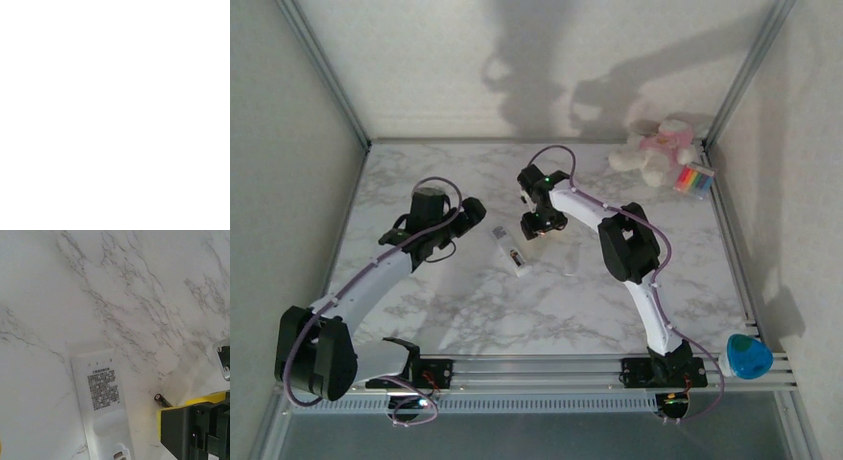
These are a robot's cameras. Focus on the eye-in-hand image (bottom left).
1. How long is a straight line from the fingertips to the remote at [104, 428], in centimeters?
14.5
